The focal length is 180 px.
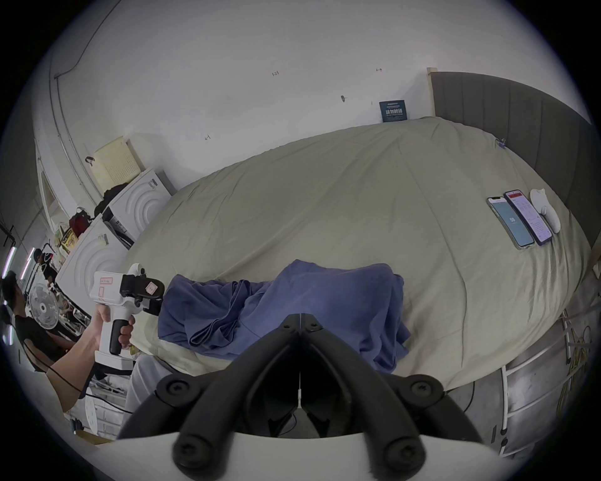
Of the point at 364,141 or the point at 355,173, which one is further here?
the point at 364,141

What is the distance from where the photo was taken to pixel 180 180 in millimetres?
1345

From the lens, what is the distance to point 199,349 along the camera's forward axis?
0.23 meters

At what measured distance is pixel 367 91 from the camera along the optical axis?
782mm

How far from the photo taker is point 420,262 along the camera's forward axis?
0.766 feet

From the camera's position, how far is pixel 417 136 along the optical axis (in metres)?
0.53

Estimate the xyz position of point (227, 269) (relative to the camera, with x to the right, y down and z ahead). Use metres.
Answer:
(-0.160, 0.062, 0.364)

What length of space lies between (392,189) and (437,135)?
463mm

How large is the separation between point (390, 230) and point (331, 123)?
3.244 ft

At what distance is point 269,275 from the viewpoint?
12.44 inches

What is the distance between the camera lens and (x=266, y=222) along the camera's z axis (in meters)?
0.43

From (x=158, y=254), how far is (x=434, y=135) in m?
1.19

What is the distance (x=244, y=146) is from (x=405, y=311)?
131.7cm

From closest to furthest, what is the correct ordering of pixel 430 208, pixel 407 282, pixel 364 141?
pixel 407 282 < pixel 430 208 < pixel 364 141

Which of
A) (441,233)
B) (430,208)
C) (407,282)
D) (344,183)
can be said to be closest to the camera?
(407,282)

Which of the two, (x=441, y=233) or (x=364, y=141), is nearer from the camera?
(x=441, y=233)

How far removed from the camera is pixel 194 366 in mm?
235

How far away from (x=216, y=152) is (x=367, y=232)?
131.9cm

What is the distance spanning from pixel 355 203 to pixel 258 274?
0.821 ft

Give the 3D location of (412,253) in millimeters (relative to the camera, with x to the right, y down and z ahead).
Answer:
(180, 21, 249)

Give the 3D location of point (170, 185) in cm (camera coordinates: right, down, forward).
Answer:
(-128.0, -54.4, 138.5)

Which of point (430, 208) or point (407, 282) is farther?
point (430, 208)

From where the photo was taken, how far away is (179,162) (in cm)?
121.4
